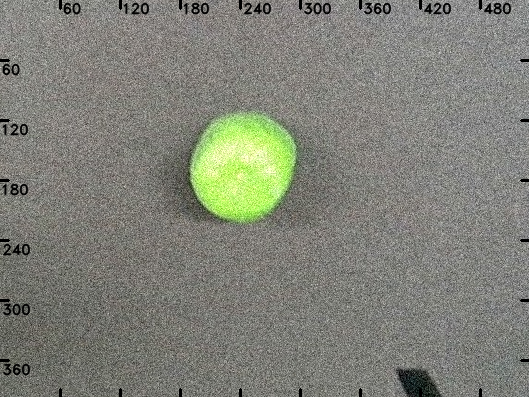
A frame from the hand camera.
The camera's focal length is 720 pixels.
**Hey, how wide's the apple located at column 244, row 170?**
about 6.8 cm

